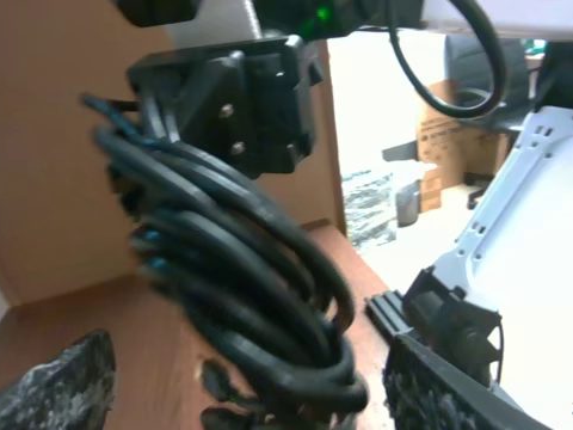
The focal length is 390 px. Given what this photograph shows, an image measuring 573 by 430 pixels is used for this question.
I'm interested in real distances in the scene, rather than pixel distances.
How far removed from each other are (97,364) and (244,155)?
14.6 centimetres

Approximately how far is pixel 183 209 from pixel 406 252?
7.707 ft

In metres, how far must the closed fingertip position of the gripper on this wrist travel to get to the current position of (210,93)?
0.132

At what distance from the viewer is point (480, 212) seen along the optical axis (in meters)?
0.410

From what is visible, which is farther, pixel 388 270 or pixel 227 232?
pixel 388 270

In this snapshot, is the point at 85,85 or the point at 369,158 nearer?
the point at 85,85

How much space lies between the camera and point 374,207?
221.6cm

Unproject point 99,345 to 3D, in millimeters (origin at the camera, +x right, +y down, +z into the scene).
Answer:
(-43, 30, 85)

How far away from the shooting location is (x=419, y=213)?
2667 mm

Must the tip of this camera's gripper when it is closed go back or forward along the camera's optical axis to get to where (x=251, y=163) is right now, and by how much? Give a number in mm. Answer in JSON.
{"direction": "forward", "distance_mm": 122}

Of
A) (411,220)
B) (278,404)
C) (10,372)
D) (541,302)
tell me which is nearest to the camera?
(278,404)

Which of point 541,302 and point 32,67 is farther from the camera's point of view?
point 541,302

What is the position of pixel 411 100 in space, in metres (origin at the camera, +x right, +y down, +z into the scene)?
(0.859, -0.790, 2.751)

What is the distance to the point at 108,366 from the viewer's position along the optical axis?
91 mm

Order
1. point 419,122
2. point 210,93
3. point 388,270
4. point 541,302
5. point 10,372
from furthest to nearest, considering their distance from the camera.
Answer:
point 419,122, point 388,270, point 541,302, point 10,372, point 210,93

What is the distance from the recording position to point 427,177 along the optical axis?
2.657 metres

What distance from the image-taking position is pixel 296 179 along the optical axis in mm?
936

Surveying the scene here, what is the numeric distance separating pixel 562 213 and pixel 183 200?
1.298 feet

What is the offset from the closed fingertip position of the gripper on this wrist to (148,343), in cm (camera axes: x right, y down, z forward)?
(-24.0, 19.7, 58.5)

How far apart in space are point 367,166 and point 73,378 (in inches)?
86.91

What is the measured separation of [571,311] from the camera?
5.593 ft

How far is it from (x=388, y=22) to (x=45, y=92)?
2.376ft

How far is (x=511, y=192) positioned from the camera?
38.6 cm

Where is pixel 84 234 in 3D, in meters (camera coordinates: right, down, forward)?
(-0.470, 0.046, 0.866)

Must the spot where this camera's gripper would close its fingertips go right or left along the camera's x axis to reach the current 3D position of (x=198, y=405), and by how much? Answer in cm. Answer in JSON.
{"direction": "left", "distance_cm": 11.7}

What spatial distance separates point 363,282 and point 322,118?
1.248 ft

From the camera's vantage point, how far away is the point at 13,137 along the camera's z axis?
2.458ft
